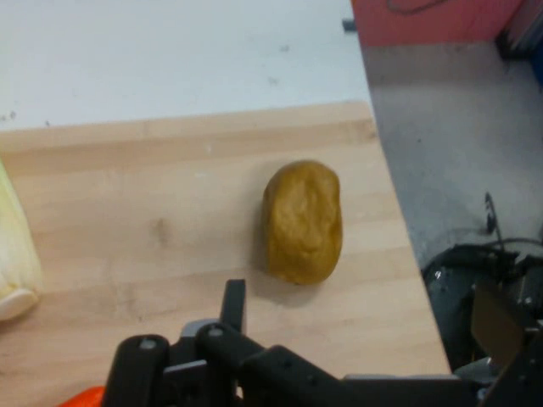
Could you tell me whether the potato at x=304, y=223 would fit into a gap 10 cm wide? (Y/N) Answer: Y
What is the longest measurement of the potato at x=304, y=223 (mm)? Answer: 91 mm
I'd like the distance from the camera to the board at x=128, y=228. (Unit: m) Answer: 0.386 m
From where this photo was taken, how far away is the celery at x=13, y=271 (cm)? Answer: 32.6 cm
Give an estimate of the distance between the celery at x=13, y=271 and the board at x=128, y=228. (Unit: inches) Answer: 3.3 in
